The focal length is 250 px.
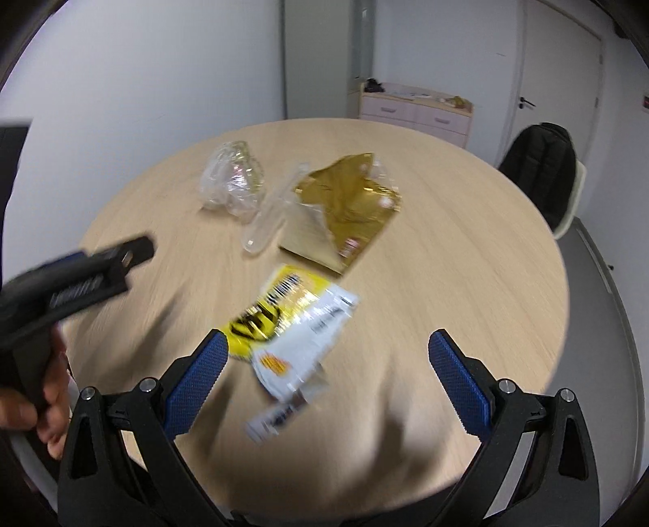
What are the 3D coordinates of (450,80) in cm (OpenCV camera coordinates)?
(98.5, -151.8, 146.4)

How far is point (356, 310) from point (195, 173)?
39.9cm

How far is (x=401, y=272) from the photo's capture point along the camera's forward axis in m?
0.223

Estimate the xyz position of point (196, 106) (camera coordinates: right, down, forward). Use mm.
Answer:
(-553, -654, 774)

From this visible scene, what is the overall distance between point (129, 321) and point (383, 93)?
192.5 centimetres

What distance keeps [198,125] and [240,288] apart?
39.09 inches

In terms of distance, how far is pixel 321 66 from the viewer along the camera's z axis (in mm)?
1068

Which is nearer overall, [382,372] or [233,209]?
[382,372]

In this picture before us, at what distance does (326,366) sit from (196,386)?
0.324ft

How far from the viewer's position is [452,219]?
28.6cm

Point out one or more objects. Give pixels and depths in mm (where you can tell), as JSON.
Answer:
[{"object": "clear plastic tube", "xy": [272, 215]}, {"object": "gold foil bag", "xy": [349, 211], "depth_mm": 267}, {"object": "white door", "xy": [556, 81]}, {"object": "chair", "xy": [579, 186]}, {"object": "yellow-and-white snack packet", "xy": [292, 328], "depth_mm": 170}, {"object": "round wooden table", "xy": [467, 243], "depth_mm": 252}]

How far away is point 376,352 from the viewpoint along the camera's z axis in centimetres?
16.8

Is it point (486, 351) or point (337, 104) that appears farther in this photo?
point (337, 104)

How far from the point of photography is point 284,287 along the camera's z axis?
186 mm

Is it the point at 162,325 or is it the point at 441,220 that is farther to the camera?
the point at 441,220

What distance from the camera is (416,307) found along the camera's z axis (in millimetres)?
194

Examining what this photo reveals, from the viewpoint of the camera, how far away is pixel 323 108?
4.118ft

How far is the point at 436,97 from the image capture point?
1.486 meters
